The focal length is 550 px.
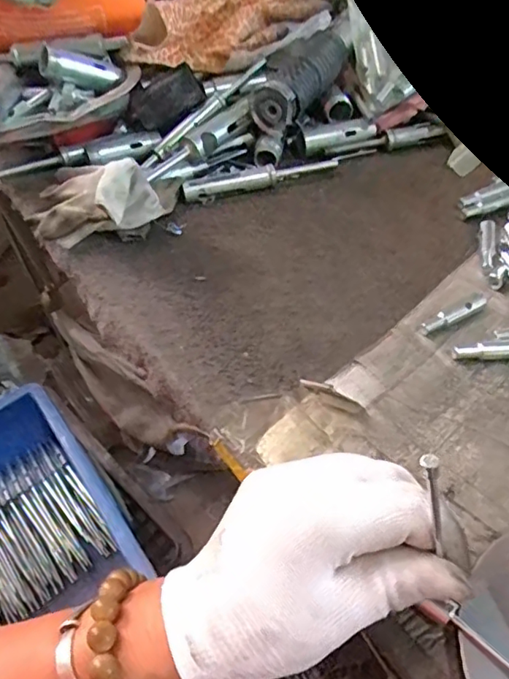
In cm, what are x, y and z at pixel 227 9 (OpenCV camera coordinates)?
(-2.6, -31.4, 53.3)

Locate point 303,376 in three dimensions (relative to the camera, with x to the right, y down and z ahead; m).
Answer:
(0.031, 0.023, 0.345)

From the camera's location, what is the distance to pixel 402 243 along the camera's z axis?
42.3cm

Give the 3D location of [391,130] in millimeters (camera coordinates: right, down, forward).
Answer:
(125, -190, 509)

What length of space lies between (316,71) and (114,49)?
17.9cm

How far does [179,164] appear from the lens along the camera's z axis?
0.467m

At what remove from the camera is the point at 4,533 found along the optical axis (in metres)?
0.575

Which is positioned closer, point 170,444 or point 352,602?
point 352,602

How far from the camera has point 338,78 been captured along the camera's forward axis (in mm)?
528

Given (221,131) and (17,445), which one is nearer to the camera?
(221,131)

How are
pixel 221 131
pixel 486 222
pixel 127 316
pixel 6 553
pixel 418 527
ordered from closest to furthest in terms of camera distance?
pixel 418 527 → pixel 127 316 → pixel 486 222 → pixel 221 131 → pixel 6 553

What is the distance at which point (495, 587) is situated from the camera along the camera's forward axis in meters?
0.250

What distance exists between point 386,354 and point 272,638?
0.192m

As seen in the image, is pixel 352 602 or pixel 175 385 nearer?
pixel 352 602

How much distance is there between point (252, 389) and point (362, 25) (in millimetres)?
383

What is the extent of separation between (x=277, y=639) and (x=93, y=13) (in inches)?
19.97

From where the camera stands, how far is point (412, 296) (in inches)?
15.37

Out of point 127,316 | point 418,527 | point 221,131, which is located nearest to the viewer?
point 418,527

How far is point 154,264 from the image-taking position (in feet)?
1.354

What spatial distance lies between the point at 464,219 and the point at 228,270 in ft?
0.635

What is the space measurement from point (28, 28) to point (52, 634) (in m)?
0.474

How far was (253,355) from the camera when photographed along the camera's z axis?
0.356m

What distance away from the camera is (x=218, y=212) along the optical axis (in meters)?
0.462
